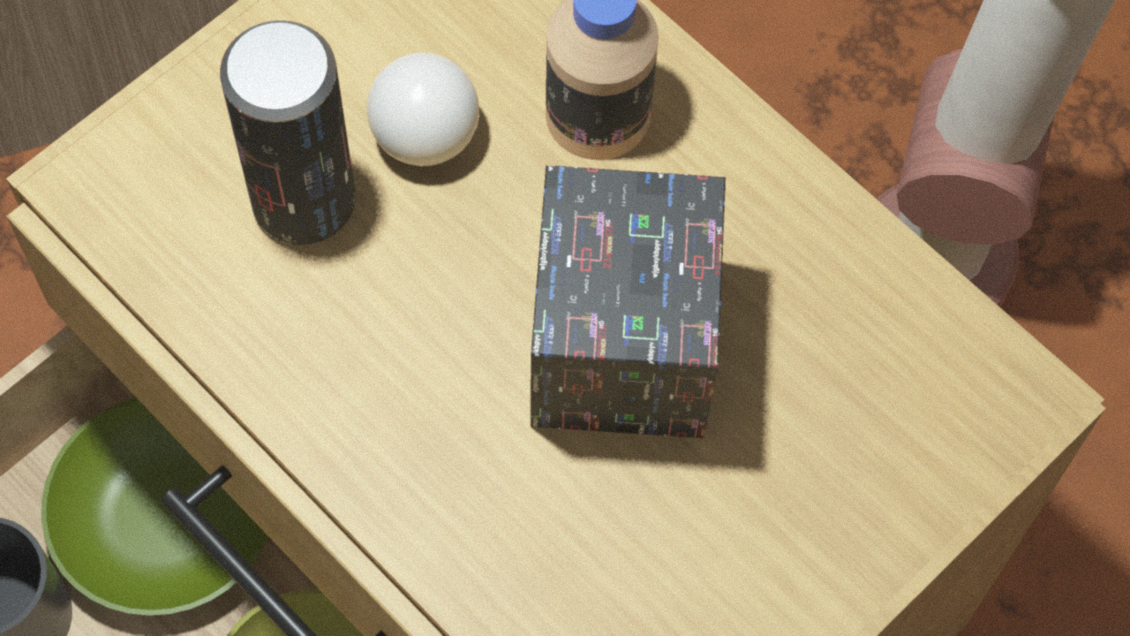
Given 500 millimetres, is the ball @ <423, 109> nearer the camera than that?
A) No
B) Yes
A
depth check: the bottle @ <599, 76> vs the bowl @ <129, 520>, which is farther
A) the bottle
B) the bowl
B
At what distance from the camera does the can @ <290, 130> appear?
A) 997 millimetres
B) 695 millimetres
A
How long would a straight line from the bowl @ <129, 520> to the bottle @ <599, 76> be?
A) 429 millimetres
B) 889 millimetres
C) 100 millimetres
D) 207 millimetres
A
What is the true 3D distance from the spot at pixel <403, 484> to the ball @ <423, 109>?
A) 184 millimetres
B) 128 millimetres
A
